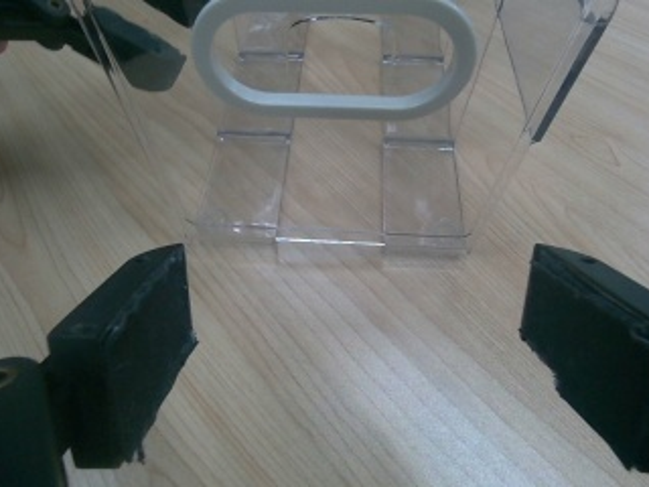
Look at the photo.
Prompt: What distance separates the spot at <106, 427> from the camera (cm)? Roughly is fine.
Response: 7 centimetres

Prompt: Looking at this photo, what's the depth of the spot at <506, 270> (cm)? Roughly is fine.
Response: 22 centimetres

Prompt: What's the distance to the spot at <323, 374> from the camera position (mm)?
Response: 194 millimetres

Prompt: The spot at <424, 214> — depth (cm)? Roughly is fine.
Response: 24 centimetres

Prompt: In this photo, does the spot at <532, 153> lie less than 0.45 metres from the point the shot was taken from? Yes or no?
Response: Yes

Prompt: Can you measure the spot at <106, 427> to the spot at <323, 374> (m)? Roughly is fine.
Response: 0.14 metres

